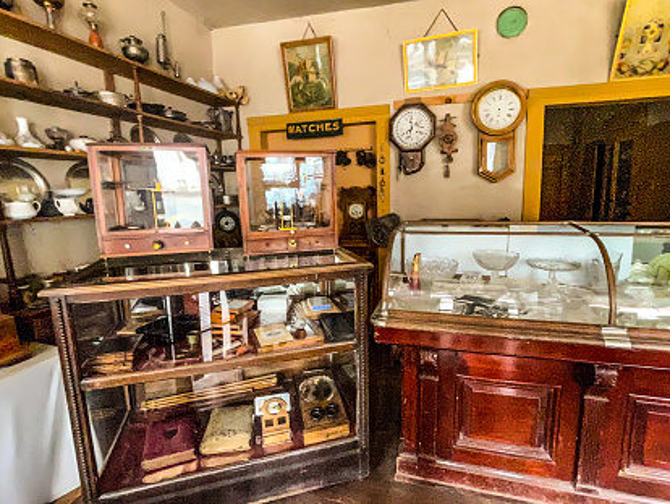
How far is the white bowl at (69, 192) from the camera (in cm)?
217.2
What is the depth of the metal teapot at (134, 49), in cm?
262.3
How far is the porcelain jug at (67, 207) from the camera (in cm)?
215.0
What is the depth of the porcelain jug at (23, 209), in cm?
193.0
